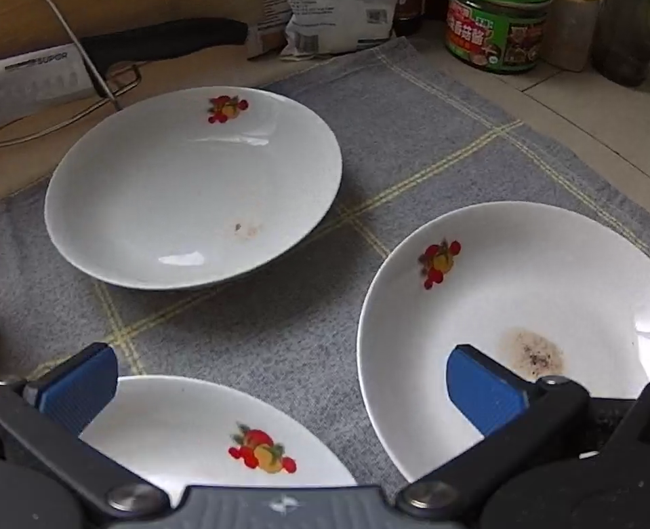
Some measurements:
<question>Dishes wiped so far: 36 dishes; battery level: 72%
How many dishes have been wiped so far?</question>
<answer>36 dishes</answer>
<question>In terms of distance from the camera, by what margin does the spot at pixel (272,11) exceed the knife near (52,81), in mm?</question>
<answer>114</answer>
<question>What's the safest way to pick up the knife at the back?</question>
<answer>By its handle, away from the blade</answer>
<question>Which of these two is further from the camera: the spot at pixel (529,443), the spot at pixel (581,335)?</question>
<answer>spot at pixel (581,335)</answer>
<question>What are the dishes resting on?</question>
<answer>A grey cloth with yellow lines</answer>
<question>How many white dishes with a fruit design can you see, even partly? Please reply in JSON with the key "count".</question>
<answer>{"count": 3}</answer>
<question>What depth would a depth sensor at the camera report for the spot at pixel (156,405), in mm?</question>
<answer>201</answer>
<question>For the log: distance between the knife near (52,81) and the spot at pixel (272,11), in mm?</question>
<answer>212</answer>
